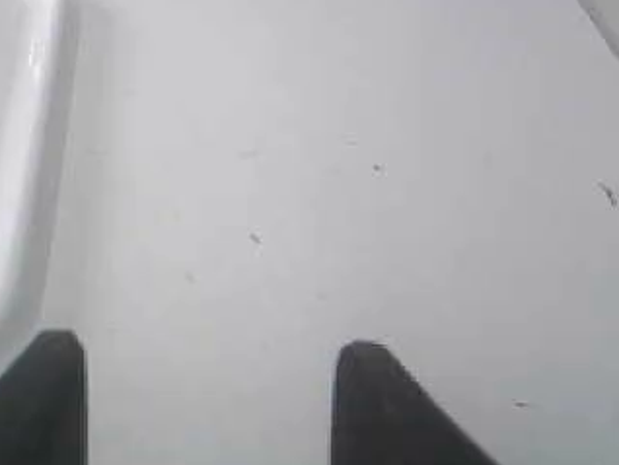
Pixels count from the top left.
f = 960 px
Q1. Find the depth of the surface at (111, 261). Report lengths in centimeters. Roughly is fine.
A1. About 36 cm.

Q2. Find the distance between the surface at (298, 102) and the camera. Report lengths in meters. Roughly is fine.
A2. About 0.47 m.

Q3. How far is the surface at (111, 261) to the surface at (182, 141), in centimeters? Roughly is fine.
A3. About 9 cm.

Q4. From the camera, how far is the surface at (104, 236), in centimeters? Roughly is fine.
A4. About 37 cm.

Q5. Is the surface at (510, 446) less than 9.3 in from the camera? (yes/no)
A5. No.

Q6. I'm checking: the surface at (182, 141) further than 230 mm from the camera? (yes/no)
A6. Yes.

